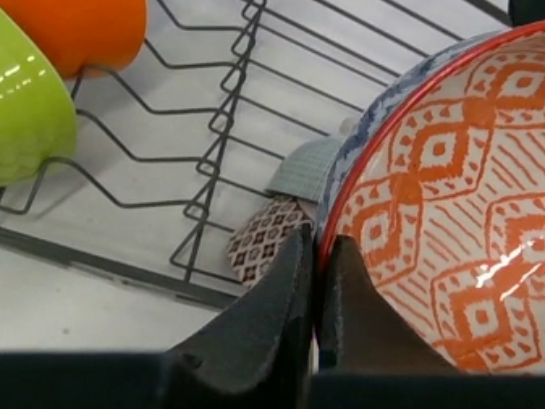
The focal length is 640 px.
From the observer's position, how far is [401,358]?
7.7cm

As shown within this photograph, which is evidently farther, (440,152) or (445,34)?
(445,34)

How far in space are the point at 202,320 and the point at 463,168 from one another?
10.20 inches

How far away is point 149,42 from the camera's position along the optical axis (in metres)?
0.431

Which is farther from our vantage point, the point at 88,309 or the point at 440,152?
the point at 88,309

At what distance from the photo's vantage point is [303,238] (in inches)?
5.43

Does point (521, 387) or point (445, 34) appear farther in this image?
point (445, 34)

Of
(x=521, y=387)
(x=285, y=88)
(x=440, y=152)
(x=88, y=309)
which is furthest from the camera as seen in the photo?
(x=285, y=88)

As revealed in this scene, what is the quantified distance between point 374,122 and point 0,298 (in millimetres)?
290

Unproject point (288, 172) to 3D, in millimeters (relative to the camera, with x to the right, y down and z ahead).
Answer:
(10, -18, 353)

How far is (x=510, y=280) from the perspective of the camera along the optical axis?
183 millimetres

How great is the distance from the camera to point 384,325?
89 millimetres

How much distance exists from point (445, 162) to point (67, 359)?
0.152 meters

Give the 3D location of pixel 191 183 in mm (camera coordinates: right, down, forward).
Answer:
(-51, -14, 419)

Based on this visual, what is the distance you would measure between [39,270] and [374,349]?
0.324m

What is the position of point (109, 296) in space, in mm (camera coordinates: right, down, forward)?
(-93, 53, 384)

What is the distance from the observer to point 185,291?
1.311 feet

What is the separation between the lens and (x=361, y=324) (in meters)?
0.089

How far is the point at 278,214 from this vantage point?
1.145 ft

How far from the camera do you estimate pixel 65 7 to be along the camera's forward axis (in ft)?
0.967

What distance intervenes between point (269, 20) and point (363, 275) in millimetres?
394

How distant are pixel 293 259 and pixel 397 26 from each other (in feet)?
1.485

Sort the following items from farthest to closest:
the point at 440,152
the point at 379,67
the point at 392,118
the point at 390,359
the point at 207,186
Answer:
the point at 379,67, the point at 207,186, the point at 440,152, the point at 392,118, the point at 390,359
